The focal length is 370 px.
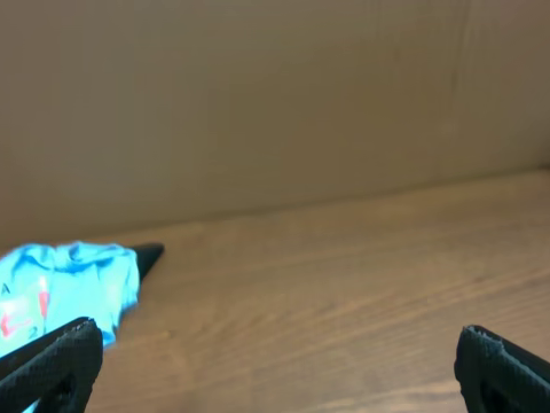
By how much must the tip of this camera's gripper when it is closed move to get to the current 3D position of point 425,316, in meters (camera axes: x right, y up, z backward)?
(0.158, -0.081, -0.292)

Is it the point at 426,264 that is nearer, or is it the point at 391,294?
the point at 391,294

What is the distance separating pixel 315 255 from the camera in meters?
0.509

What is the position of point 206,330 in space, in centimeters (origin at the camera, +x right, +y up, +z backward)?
(-7.3, -13.4, -40.1)

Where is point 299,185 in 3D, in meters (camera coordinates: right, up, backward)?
(0.041, 0.035, -0.625)

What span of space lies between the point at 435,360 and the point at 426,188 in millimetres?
389

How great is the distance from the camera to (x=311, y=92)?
548 millimetres

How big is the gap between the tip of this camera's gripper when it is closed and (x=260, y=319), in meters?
0.325

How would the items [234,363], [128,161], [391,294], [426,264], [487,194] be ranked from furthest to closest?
[487,194] > [128,161] > [426,264] > [391,294] > [234,363]

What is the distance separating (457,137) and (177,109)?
0.459 meters

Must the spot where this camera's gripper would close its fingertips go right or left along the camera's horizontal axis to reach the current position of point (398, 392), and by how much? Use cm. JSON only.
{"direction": "right", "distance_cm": 10.3}

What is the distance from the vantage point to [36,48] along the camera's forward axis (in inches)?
18.80

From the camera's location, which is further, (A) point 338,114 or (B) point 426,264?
(A) point 338,114

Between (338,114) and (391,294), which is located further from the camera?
(338,114)

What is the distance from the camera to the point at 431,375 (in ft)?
1.055

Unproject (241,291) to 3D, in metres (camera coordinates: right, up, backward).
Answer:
(-0.041, -0.104, -0.454)

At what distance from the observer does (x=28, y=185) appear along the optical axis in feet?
1.860

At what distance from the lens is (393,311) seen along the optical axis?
39.7cm

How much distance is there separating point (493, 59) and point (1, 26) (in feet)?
2.239

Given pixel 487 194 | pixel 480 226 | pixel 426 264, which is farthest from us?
pixel 487 194

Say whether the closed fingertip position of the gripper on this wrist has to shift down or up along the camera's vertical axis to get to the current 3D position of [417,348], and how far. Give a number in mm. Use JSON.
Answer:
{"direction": "down", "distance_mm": 101}

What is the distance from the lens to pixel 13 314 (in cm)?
40.7

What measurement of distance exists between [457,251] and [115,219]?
1.706ft

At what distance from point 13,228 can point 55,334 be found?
0.639 m

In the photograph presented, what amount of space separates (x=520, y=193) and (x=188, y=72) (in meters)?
0.560

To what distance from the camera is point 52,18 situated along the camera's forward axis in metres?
0.464

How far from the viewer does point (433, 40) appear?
534mm
